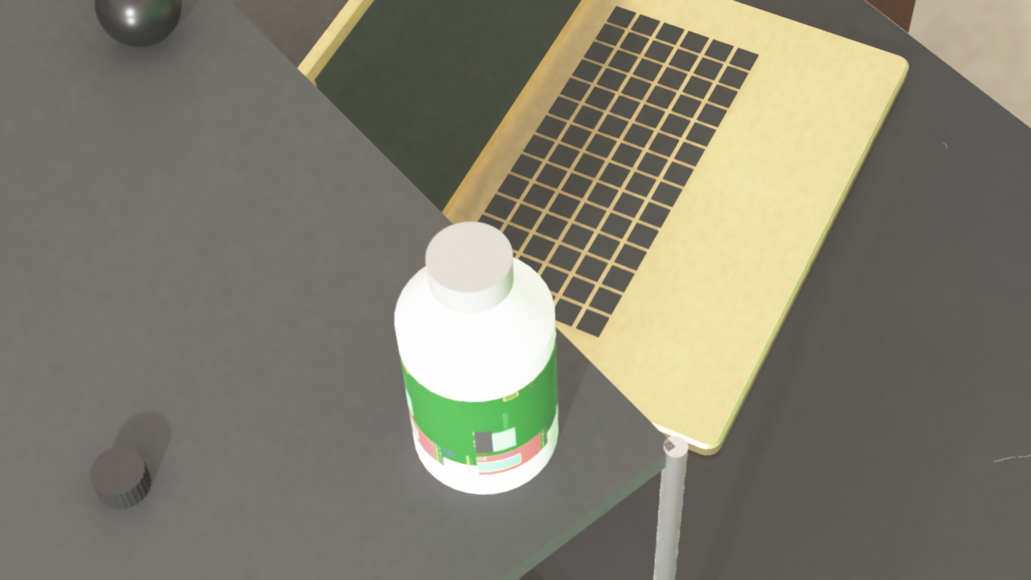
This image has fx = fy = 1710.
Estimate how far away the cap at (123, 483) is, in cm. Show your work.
Actual size ≈ 2.4 cm
Endpoints: (107, 450), (134, 504)
Size in the image = √((134 - 107)² + (504 - 450)²) = 60 px
Distance from the camera = focal length × actual size / size in the image = 1710 × 2.4 / 60 = 68.4 cm
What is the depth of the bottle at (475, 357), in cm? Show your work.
Actual size ≈ 5.6 cm
Endpoints: (402, 369), (555, 345)
Size in the image = √((555 - 402)² + (369 - 345)²) = 155 px
Distance from the camera = focal length × actual size / size in the image = 1710 × 5.6 / 155 = 61.8 cm
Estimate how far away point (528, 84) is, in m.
1.192
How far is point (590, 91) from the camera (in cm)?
119.2
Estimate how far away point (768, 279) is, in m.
1.096
